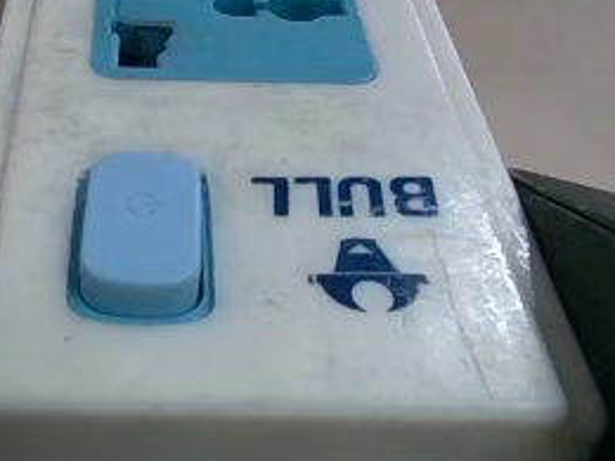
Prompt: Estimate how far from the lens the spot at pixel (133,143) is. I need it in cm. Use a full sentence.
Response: Along the camera's viewing axis, the spot at pixel (133,143) is 9.5 cm out.

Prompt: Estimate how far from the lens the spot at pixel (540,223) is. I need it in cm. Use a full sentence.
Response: The camera sees the spot at pixel (540,223) at a depth of 9.4 cm.

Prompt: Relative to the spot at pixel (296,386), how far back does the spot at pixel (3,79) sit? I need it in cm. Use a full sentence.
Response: The distance from the camera to the spot at pixel (3,79) minus the distance to the spot at pixel (296,386) comes out to 2.4 cm.

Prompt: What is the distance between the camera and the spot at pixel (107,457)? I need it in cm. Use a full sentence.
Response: The spot at pixel (107,457) appears at a camera distance of 7.6 cm.

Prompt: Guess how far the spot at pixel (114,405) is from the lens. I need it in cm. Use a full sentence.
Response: In camera coordinates, the spot at pixel (114,405) has a depth of 7.3 cm.

